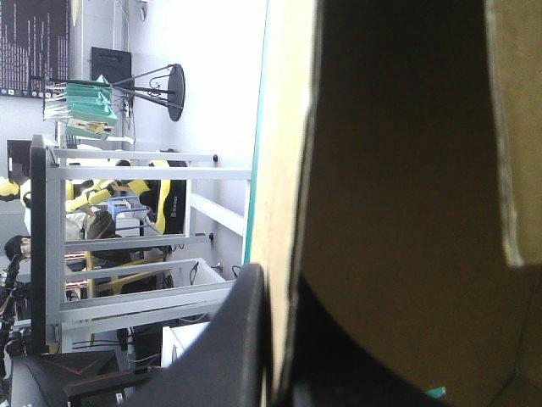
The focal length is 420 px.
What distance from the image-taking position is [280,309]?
0.283 feet

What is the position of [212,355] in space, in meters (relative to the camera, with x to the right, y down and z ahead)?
(-0.009, 0.030, 0.073)

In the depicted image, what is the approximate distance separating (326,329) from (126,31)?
596.8 centimetres

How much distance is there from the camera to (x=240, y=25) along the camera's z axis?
9.120ft

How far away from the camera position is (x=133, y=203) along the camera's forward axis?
13.634ft

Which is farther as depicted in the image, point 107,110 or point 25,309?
point 107,110

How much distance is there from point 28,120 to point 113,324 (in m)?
3.549

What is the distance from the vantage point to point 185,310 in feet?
7.098

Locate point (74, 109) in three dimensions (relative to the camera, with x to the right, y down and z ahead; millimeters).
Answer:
(-1729, -649, 3779)

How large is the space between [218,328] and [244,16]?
9.395 ft

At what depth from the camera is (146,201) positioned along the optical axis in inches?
153.75

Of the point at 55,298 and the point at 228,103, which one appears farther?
the point at 228,103

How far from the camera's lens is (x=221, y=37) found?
3031 mm

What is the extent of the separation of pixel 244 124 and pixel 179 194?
1.072 metres

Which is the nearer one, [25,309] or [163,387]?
[163,387]

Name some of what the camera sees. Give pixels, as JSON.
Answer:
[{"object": "box wall", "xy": [398, 169]}]

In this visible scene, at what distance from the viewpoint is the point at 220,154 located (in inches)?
119.73

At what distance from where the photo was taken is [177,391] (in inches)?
2.43
